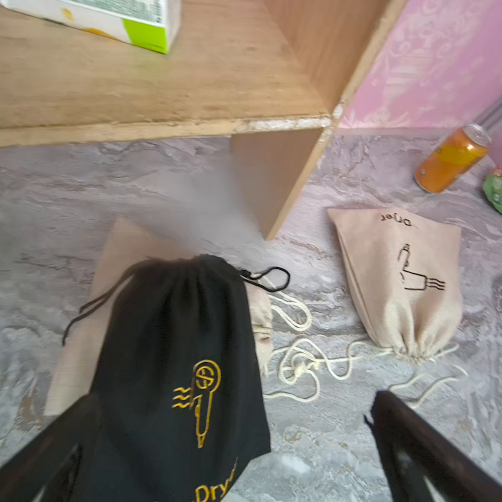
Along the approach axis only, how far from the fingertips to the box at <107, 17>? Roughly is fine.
About 214 millimeters.
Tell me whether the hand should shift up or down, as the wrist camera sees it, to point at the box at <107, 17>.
Go up to aim at the box at <107, 17>.
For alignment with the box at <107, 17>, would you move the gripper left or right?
It's left for the box at <107, 17>.
